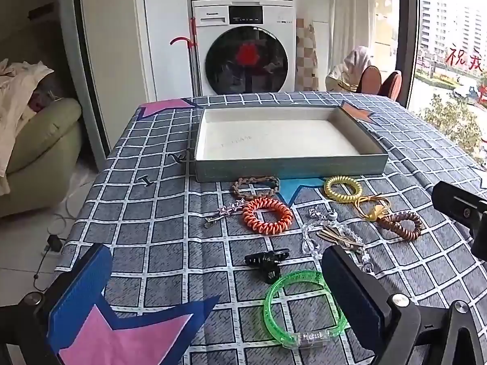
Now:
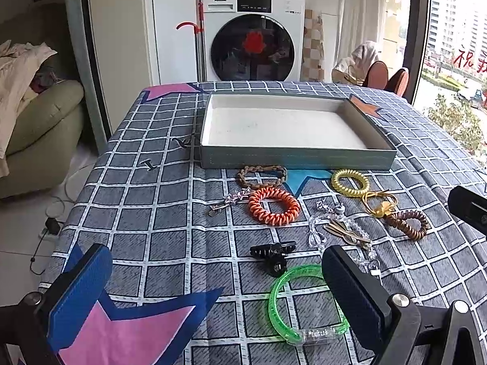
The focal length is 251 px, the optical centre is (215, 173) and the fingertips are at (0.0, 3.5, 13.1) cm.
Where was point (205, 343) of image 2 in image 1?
[203, 349]
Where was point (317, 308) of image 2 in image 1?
[311, 312]
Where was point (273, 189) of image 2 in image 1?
[266, 200]
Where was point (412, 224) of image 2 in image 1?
[406, 226]
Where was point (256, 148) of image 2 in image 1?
[249, 160]
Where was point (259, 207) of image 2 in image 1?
[253, 217]
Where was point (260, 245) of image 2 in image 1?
[254, 254]
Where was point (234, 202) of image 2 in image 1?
[228, 213]
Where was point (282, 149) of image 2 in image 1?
[275, 159]
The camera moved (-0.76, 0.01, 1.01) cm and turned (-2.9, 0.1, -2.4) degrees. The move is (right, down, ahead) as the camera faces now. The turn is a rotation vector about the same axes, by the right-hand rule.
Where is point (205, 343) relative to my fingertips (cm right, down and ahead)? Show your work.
Same point in image 1: (203, 349)
Lens distortion: too large to triangulate
Depth by eye: about 15.7 cm
Right of the camera: about -0.7 cm
Down from the camera: about 12.7 cm
From the fingertips = (right, down, depth) - fingertips = (-0.7, 12.7, 15.7) - (0.0, 3.5, 13.1) = (-0.7, 9.2, 2.6) cm
Between the fingers? no
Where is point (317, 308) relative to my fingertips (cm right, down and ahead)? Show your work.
Same point in image 1: (311, 312)
Lens distortion: too large to triangulate
Depth by eye: about 17.4 cm
Right of the camera: about 8.4 cm
Down from the camera: about 11.2 cm
From the fingertips = (right, down, depth) - fingertips = (8.4, 11.2, 17.4) - (0.0, 3.5, 13.1) = (8.4, 7.7, 4.3) cm
Between the fingers? no
